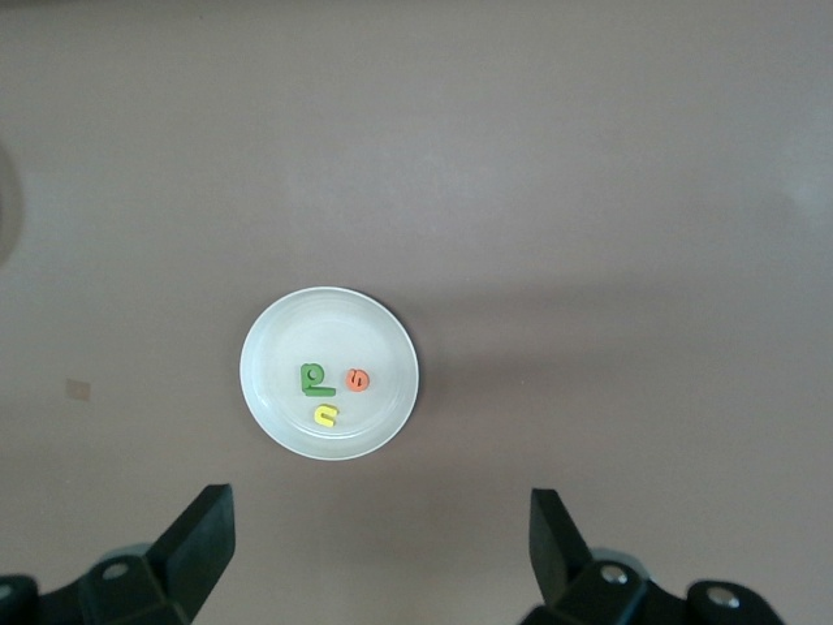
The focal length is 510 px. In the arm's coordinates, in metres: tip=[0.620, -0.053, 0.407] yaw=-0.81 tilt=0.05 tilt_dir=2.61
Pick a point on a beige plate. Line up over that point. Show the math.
Beige plate: pixel (273, 353)
Going straight down, the gripper lands at: (425, 320)
Error right in the image ≈ -0.172 m
Error up in the image ≈ -0.036 m
Image right, in the arm's axes = (cos(yaw), sin(yaw)) = (cos(-0.81), sin(-0.81)) = (0.689, -0.724)
Image up, in the arm's axes = (-sin(yaw), cos(yaw)) = (0.724, 0.689)
Move = error right * image right + error up * image up = -0.172 * (0.689, -0.724) + (-0.036) * (0.724, 0.689) = (-0.145, 0.100) m
Target = tip + move = (0.620, -0.053) + (-0.145, 0.100) = (0.475, 0.047) m
Length of the move = sqrt((-0.145)^2 + 0.100^2) = 0.176 m
Lined up to begin with (within 0.02 m)? 0.176 >= 0.02, so no
